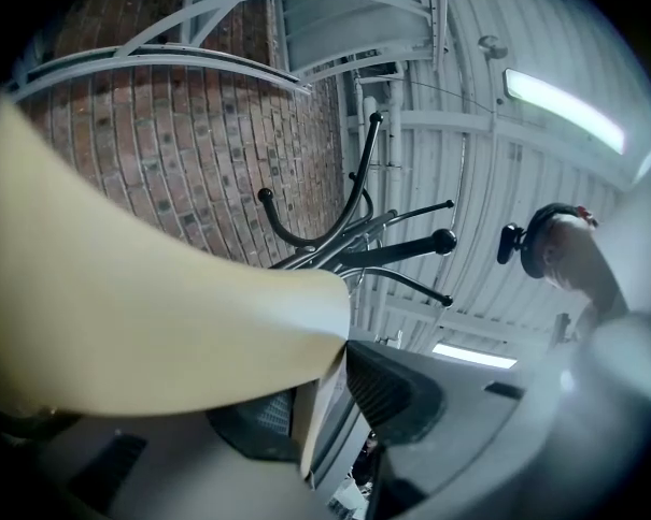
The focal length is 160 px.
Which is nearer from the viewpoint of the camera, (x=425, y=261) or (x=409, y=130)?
(x=409, y=130)

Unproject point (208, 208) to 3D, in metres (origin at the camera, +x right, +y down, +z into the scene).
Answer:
(-0.400, -0.176, 0.473)

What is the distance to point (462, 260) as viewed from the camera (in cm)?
139.5

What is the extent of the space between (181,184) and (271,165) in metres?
0.397

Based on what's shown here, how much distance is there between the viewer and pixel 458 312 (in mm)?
1639

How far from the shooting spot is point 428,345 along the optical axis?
2.118 m

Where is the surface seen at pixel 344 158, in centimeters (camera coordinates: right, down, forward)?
(16.2, -85.0, 122.5)

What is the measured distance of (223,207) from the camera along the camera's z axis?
520 millimetres

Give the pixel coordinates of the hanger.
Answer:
(139, 305)

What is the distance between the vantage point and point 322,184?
103.7 centimetres

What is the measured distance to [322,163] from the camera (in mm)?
987

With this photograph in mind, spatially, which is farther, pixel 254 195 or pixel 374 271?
pixel 254 195

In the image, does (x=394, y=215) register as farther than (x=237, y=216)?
No

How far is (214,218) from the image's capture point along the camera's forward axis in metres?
0.502

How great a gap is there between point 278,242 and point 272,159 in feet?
1.309

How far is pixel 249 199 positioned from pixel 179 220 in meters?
0.282

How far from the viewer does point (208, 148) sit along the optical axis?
1.347ft

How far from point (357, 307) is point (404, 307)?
0.577m
